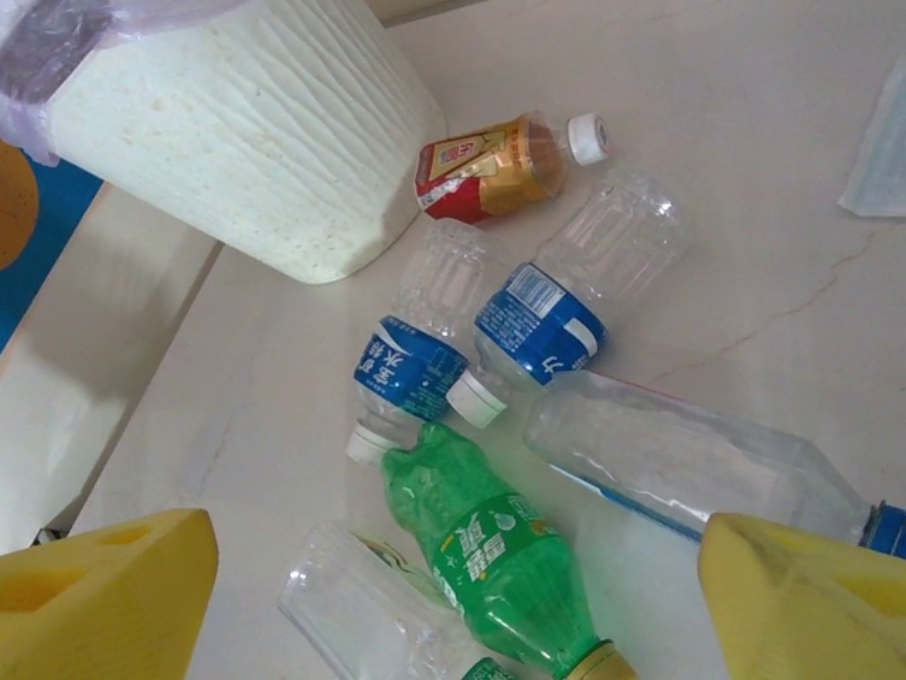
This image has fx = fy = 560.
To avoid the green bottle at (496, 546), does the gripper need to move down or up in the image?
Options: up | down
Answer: up
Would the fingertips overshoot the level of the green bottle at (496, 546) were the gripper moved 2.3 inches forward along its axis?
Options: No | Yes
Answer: No
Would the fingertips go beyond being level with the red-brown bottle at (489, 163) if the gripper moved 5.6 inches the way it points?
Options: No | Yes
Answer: No
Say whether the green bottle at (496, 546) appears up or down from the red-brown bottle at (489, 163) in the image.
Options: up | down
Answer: down
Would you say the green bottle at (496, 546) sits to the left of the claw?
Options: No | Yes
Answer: No
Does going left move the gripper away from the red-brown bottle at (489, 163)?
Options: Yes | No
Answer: Yes
